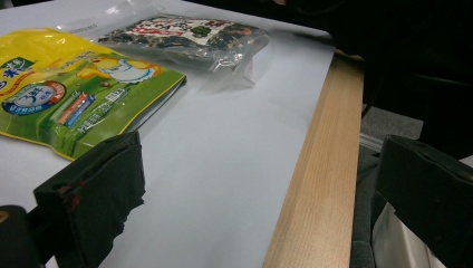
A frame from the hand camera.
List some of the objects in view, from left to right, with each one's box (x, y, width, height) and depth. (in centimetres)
- yellow green snack bag: [0, 29, 185, 131], 19.0 cm
- clear plastic food bag: [58, 0, 212, 84], 32.4 cm

